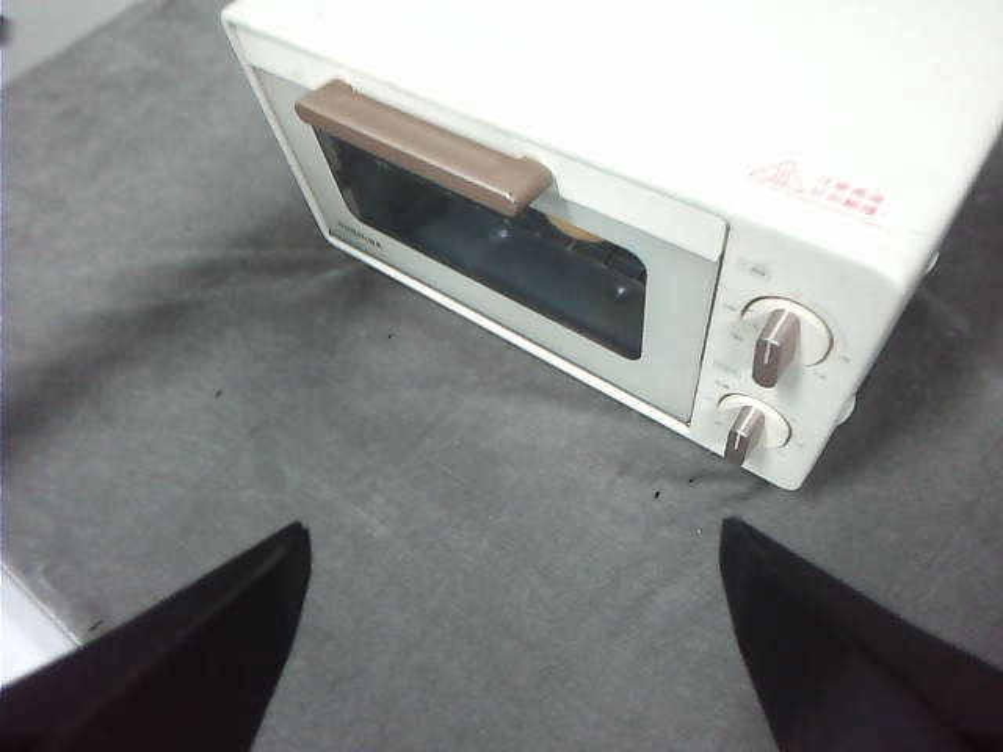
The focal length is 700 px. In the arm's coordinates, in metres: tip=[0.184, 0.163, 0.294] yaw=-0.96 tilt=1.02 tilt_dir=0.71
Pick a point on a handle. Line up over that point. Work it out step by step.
Handle: pixel (492, 179)
Where the gripper would land: below the image
Error right in the image: about -0.022 m
Error up in the image: about 0.196 m
Image right, in the arm's axes = (cos(yaw), sin(yaw)) = (cos(-0.96), sin(-0.96)) = (0.574, -0.819)
Image up, in the arm's axes = (-sin(yaw), cos(yaw)) = (0.819, 0.574)
Move = error right * image right + error up * image up = -0.022 * (0.574, -0.819) + 0.196 * (0.819, 0.574) = (0.148, 0.131) m
New position = tip + move = (0.184, 0.163) + (0.148, 0.131) = (0.332, 0.294) m
Length of the move = sqrt(0.148^2 + 0.131^2) = 0.198 m
Lined up before moving (within 0.02 m)? 0.198 >= 0.02, so no
